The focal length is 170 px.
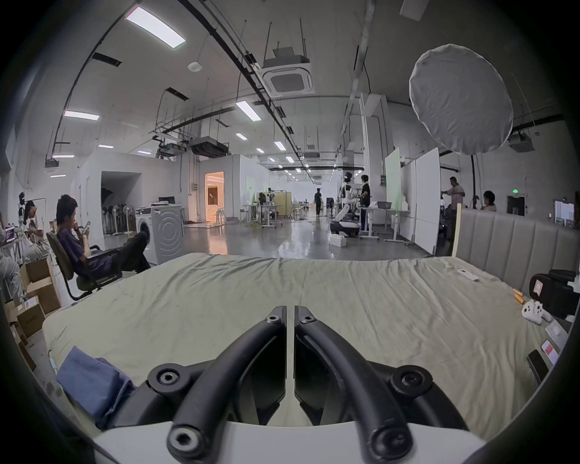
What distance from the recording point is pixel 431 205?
2.245 m

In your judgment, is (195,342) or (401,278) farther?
(401,278)

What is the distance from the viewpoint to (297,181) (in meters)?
7.284

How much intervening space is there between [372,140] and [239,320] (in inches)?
258.29

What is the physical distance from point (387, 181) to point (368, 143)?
2.109 meters

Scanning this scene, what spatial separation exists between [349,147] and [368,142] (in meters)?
1.576

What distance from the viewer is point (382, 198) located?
5152 millimetres

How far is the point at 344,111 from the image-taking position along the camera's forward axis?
548.2 centimetres

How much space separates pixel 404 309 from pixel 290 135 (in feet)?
26.729

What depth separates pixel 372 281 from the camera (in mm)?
695

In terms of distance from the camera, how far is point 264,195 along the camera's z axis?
646.3 cm

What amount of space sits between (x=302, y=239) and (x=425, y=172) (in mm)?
2986

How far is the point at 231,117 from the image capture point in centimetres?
569.6

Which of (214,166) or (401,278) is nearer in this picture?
(401,278)

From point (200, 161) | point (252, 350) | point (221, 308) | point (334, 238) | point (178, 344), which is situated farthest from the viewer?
point (200, 161)

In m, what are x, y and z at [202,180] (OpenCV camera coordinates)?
(-4.012, -2.390, 7.007)

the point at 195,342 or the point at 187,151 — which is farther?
the point at 187,151

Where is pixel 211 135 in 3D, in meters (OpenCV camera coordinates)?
(-3.372, -4.191, 6.167)

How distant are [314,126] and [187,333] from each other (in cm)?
814.2

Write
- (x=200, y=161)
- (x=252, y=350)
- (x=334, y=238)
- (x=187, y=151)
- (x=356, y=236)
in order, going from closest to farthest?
1. (x=252, y=350)
2. (x=334, y=238)
3. (x=356, y=236)
4. (x=187, y=151)
5. (x=200, y=161)

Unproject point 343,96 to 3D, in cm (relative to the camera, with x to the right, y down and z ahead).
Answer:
(194.1, -491.0, 475.2)

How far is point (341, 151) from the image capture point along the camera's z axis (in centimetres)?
705.2

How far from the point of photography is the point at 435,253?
2.142 meters
